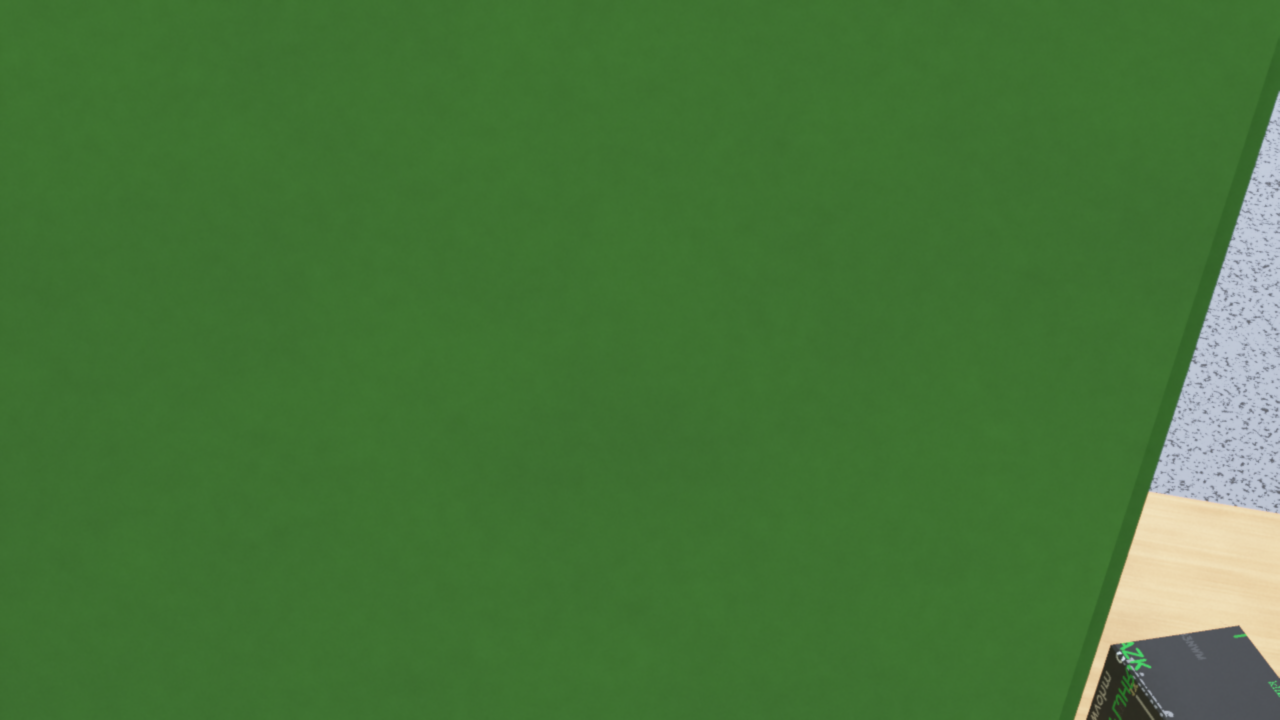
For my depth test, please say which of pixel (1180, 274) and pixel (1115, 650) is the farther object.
Pixel (1115, 650), by depth.
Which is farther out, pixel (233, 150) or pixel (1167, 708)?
Pixel (1167, 708) lies farther out.
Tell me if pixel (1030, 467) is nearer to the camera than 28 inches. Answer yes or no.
Yes.
